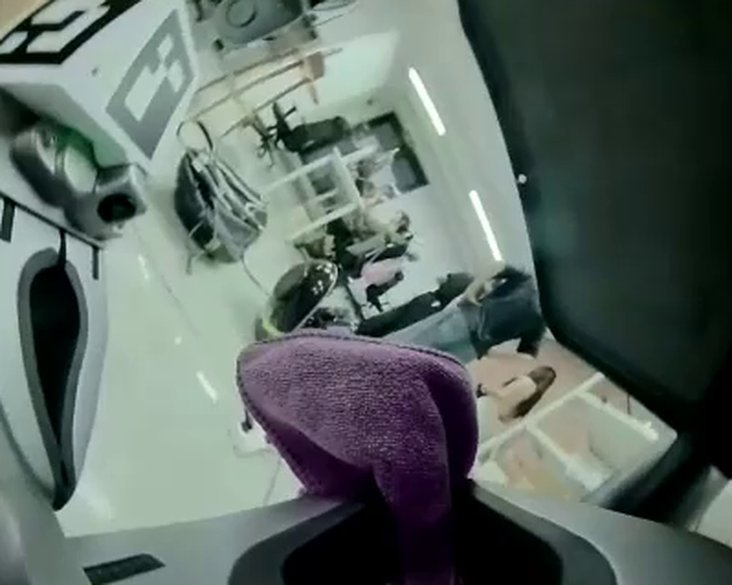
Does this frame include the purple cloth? Yes
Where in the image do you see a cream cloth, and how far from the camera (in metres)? I can't find the cream cloth in this picture.
